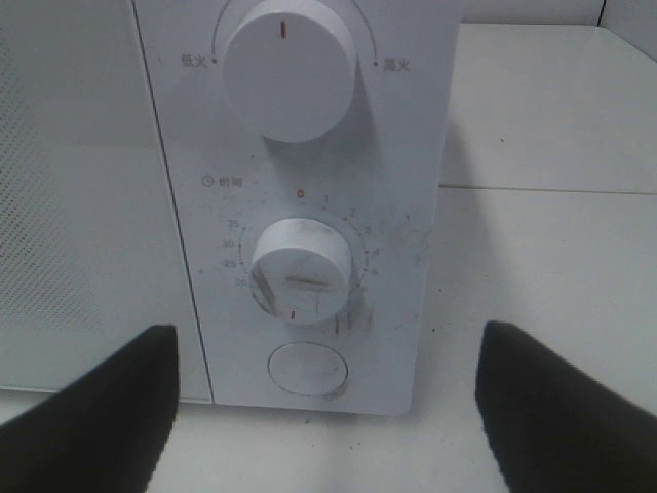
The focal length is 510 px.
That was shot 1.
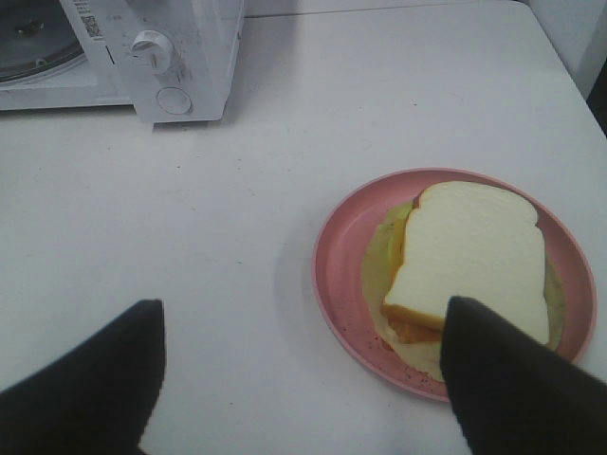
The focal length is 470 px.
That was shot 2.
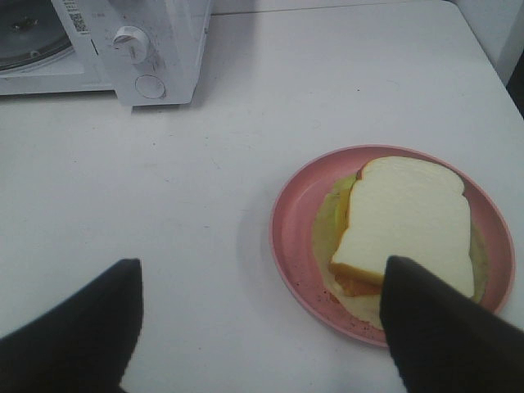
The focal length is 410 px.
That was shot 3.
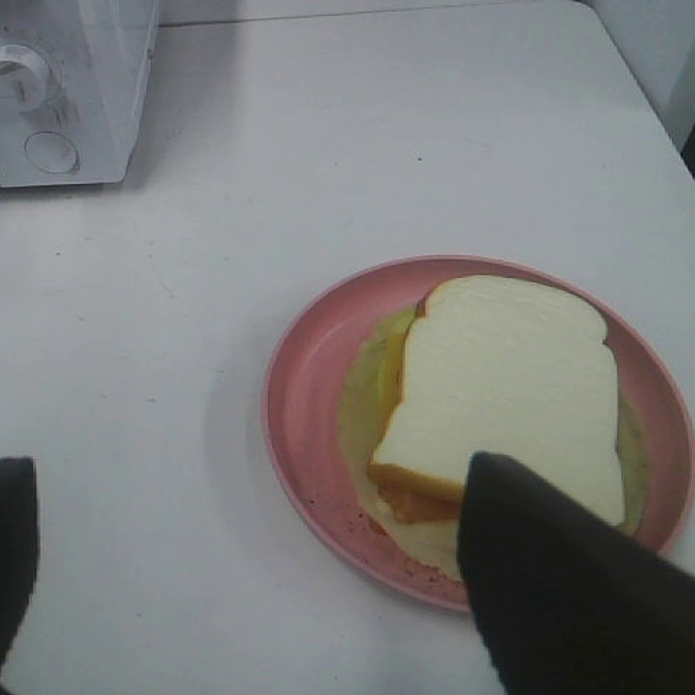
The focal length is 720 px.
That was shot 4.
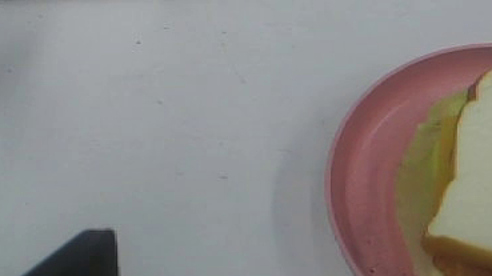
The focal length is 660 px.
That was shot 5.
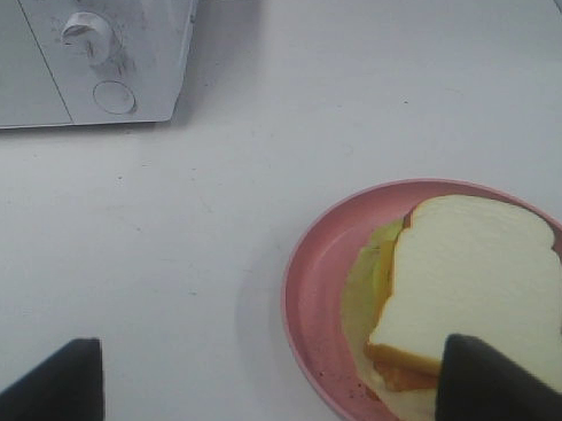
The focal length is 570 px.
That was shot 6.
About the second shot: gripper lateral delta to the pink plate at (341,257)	Right 3.9 cm
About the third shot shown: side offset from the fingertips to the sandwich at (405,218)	Right 12.7 cm
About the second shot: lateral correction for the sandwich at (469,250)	Right
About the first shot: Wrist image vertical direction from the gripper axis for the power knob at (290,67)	Up
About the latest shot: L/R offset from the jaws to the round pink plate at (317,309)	Right 3.8 cm
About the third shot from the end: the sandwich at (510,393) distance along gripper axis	20.9 cm
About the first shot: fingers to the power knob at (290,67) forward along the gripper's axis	4.2 cm
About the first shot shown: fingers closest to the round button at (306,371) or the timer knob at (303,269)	The timer knob
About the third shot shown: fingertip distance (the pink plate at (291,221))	29.0 cm
